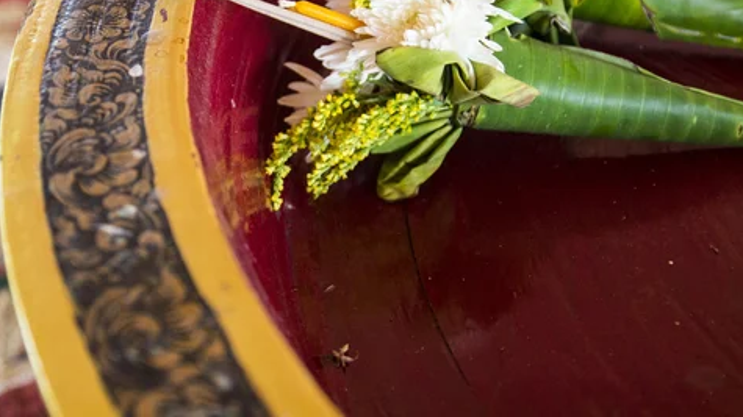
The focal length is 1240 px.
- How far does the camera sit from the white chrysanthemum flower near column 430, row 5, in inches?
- 16.3 inches
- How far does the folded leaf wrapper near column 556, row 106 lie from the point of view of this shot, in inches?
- 17.9 inches
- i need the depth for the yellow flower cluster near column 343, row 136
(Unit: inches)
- 16.9 inches
